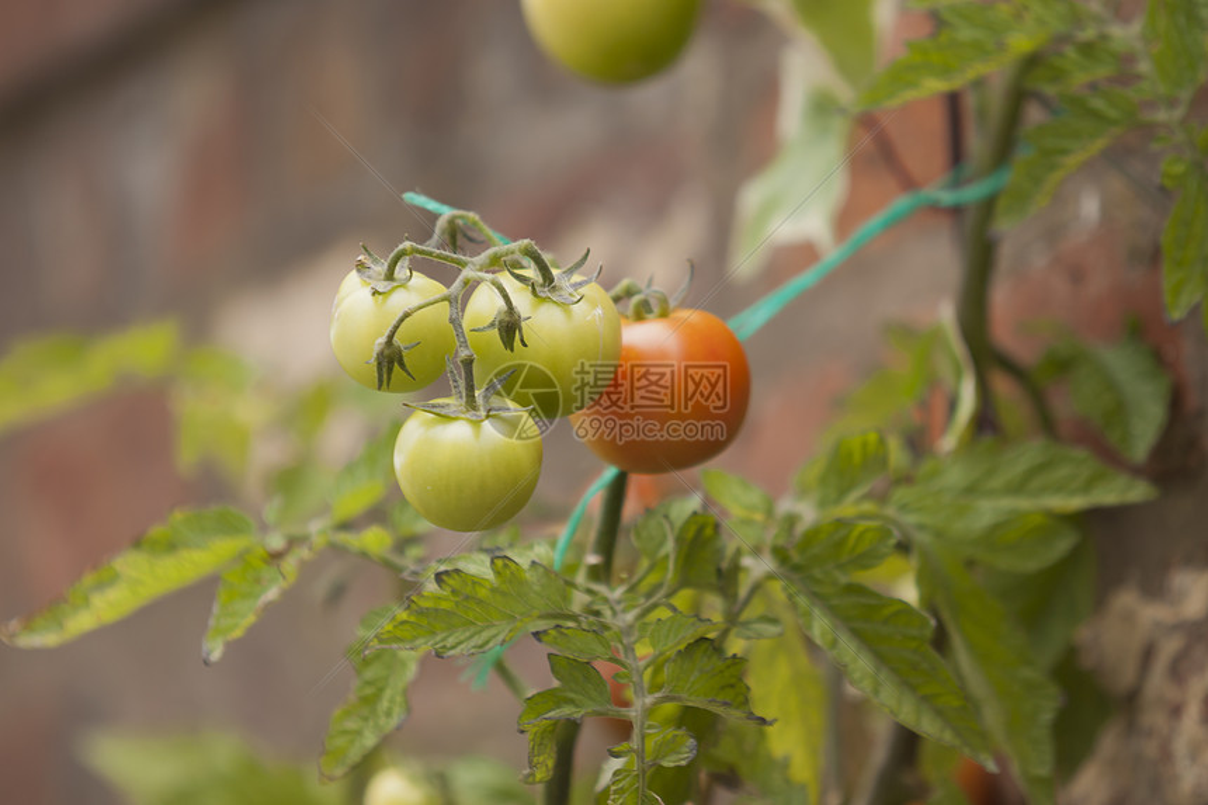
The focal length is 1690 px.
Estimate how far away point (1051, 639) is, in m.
0.666
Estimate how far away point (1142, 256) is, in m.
0.733
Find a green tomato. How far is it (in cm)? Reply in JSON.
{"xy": [549, 349], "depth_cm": 43.7}
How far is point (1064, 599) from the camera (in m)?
0.671
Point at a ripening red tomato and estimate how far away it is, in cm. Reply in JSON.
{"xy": [669, 395], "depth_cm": 47.6}
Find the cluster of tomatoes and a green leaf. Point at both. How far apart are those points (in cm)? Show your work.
Cluster of tomatoes: at (537, 384), depth ≈ 44.6 cm
Green leaf: at (1020, 479), depth ≈ 58.3 cm
Difference across the image ≈ 16.4 cm
Depth difference = 58.3 - 44.6 = 13.7 cm
Total distance = √(difference across the image² + depth difference²) = √(16.4² + 13.7²) = 21.4 cm
